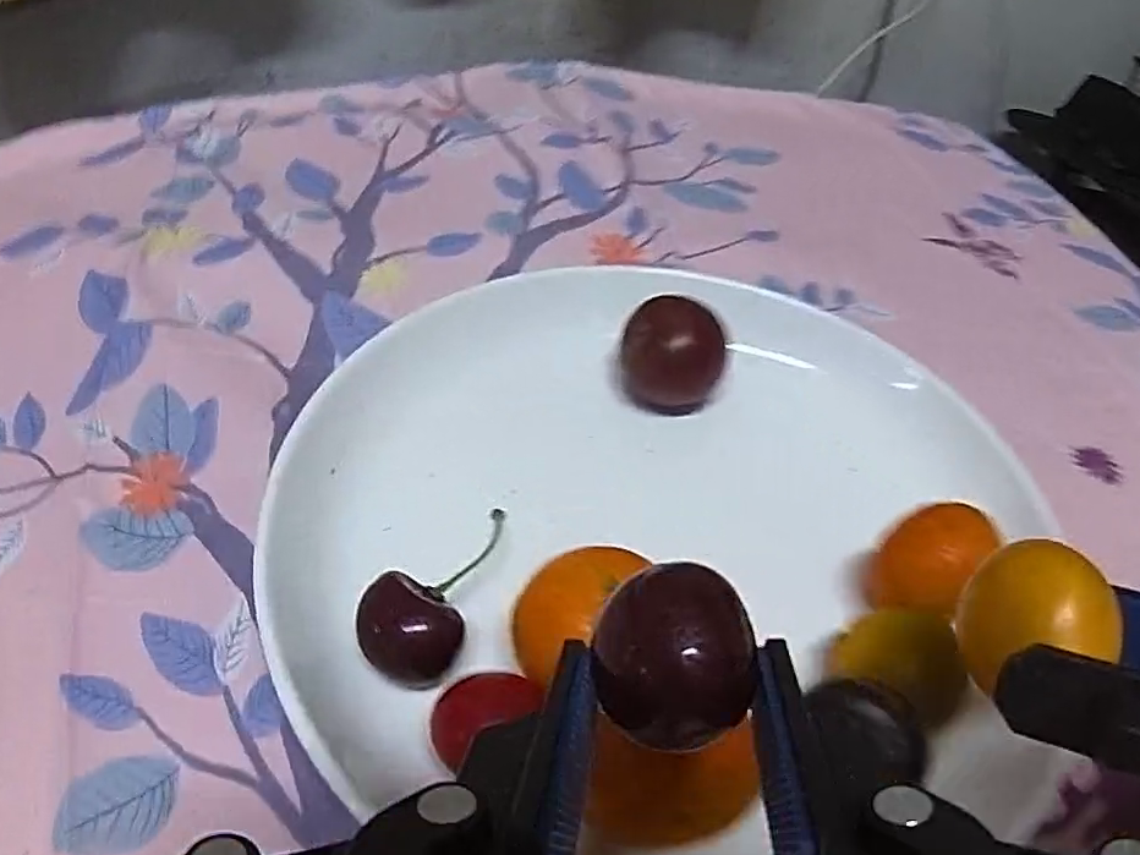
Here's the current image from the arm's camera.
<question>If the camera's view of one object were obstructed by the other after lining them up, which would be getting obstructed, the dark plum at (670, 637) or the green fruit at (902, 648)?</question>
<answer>the green fruit</answer>
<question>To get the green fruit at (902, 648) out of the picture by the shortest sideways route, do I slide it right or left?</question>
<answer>right</answer>
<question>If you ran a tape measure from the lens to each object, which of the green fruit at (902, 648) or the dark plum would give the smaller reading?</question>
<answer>the dark plum</answer>
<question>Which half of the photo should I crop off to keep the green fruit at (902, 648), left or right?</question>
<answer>left</answer>
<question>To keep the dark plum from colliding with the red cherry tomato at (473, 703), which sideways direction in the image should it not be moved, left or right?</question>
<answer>left</answer>
